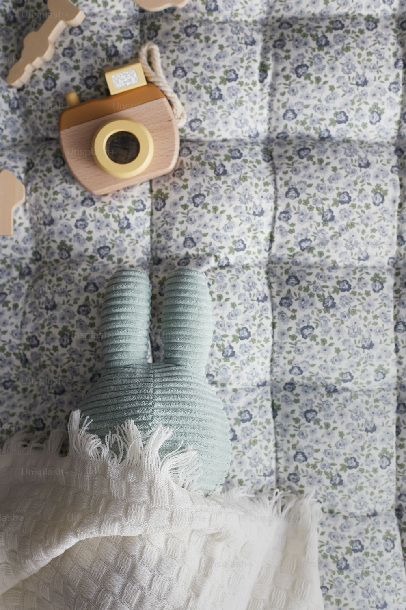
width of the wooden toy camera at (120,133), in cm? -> About 8.9 centimetres, judging by the image.
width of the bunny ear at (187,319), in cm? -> About 3.3 centimetres, judging by the image.
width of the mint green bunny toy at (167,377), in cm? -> About 9.2 centimetres, judging by the image.
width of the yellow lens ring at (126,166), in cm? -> About 4.3 centimetres, judging by the image.
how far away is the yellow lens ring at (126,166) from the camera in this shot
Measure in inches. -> I'd say 20.5 inches.
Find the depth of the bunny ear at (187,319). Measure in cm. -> Depth: 49.0 centimetres.
